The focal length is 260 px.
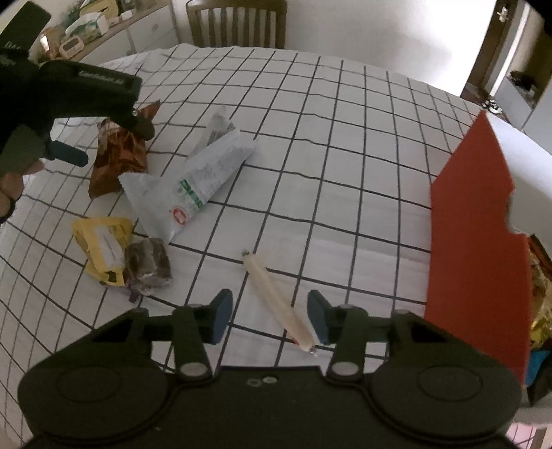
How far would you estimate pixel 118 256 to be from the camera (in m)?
0.178

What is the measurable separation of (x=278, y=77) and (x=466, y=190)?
0.291 metres

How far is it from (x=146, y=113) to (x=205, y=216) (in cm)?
13.2

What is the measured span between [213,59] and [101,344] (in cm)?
45.2

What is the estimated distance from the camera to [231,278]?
194mm

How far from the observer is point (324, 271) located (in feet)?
0.642

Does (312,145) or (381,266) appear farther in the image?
(312,145)

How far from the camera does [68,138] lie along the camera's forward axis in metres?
0.292

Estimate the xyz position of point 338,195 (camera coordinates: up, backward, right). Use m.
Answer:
(0.036, -0.227, 0.061)

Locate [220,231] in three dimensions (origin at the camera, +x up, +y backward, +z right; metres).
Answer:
(0.003, -0.213, -0.043)

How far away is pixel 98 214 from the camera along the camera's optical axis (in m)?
0.225

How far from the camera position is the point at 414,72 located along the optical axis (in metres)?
0.799

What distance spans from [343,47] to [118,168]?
102.1cm

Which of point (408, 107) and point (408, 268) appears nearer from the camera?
point (408, 268)

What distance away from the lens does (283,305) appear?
18.1cm

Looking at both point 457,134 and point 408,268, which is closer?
point 408,268

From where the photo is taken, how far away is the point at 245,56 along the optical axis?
1.180 feet

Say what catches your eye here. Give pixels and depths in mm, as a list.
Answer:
- pale stick snack [276, 300]: 183 mm
- red box [479, 241]: 125 mm
- desk [345, 145]: 256 mm
